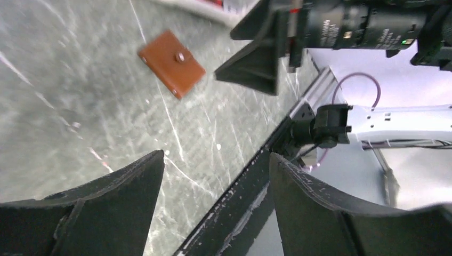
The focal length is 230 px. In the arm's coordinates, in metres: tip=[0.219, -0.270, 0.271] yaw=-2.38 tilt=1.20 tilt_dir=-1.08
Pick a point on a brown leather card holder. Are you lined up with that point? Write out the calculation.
Brown leather card holder: at (165, 55)
Going straight down, the gripper lands at: (126, 171)
Error right in the image ≈ 0.039 m
Error up in the image ≈ 0.203 m
Image right, in the arm's axes = (cos(yaw), sin(yaw)) = (cos(-2.38), sin(-2.38)) = (-0.724, -0.690)
Image up, in the arm's axes = (-sin(yaw), cos(yaw)) = (0.690, -0.724)
Move = error right × image right + error up × image up = 0.039 × (-0.724, -0.690) + 0.203 × (0.690, -0.724) = (0.112, -0.174) m
Target = tip + move = (0.219, -0.270) + (0.112, -0.174) = (0.331, -0.444) m
Length of the move = √(0.112² + (-0.174)²) = 0.207 m
Lined up (within 0.02 m)? 0.207 ≥ 0.02, so no
